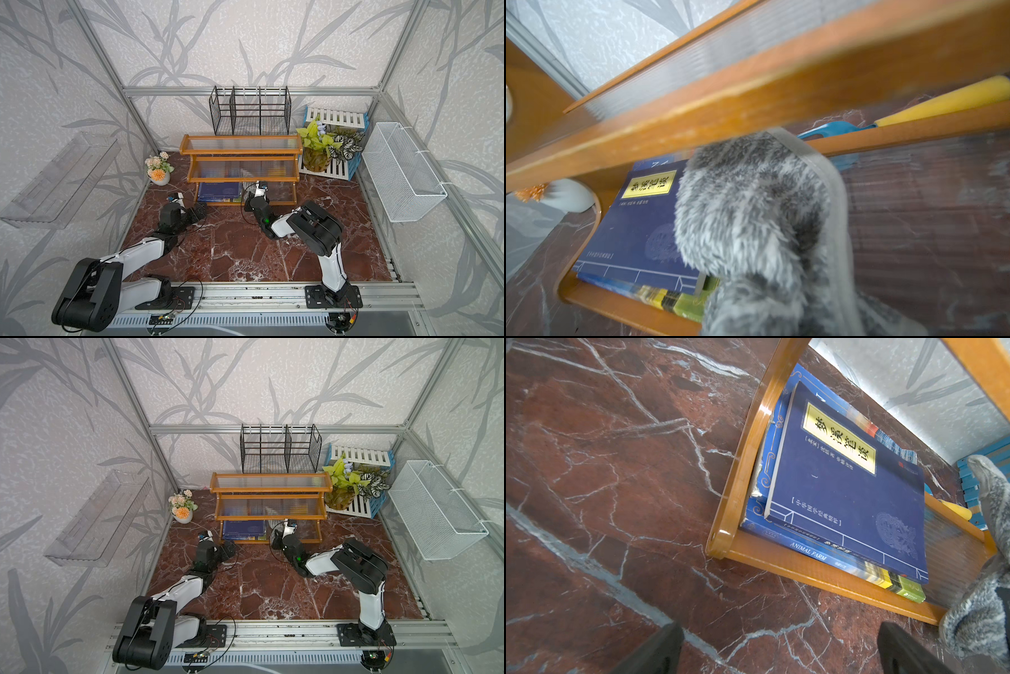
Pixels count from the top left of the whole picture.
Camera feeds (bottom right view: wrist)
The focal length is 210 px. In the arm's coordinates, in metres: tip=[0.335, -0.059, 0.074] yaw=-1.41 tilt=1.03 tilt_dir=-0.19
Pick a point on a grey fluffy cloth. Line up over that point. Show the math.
Grey fluffy cloth: pixel (1009, 557)
Going straight down, the gripper lands at: (734, 631)
Gap right in the image ≈ 0.217 m
Gap up in the image ≈ 0.054 m
Image right, in the arm's axes = (cos(yaw), sin(yaw)) = (cos(-1.41), sin(-1.41)) = (0.160, -0.987)
Image up, in the arm's axes = (-sin(yaw), cos(yaw)) = (0.987, 0.160)
Move = gap right × image right + gap up × image up = 0.217 × (0.160, -0.987) + 0.054 × (0.987, 0.160) = (0.088, -0.206) m
New position = tip + move = (0.335, -0.059) + (0.088, -0.206) = (0.423, -0.265) m
Distance to move = √(0.088² + (-0.206)²) = 0.224 m
Lined up before the move (within 0.02 m)? 0.224 ≥ 0.02, so no
